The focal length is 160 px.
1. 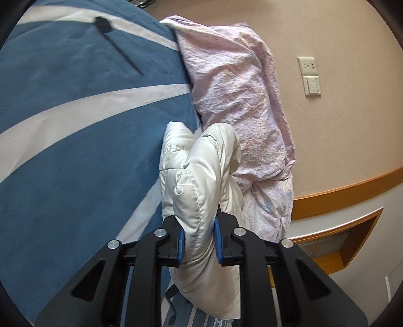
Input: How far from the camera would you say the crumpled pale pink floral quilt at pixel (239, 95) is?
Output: approx. 41.3 centimetres
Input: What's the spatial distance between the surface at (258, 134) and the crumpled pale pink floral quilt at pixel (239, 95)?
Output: approx. 13.6 centimetres
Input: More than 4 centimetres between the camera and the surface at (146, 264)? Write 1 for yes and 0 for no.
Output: 1
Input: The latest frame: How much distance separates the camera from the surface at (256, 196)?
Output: approx. 61.9 centimetres
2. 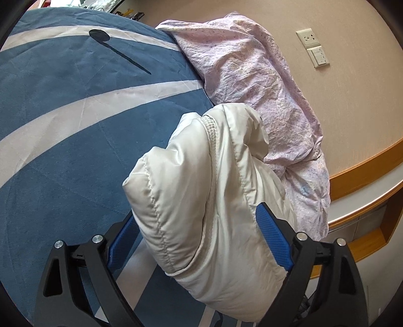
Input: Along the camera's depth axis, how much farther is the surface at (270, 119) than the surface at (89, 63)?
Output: approx. 29.5 centimetres
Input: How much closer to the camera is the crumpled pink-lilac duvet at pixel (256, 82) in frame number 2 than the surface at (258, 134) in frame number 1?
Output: 8.4 centimetres
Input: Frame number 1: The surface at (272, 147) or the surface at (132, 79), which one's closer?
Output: the surface at (132, 79)
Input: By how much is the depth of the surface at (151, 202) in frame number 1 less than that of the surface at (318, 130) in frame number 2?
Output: 26.2 centimetres
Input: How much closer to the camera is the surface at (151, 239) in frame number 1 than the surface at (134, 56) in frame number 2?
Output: 11.7 centimetres
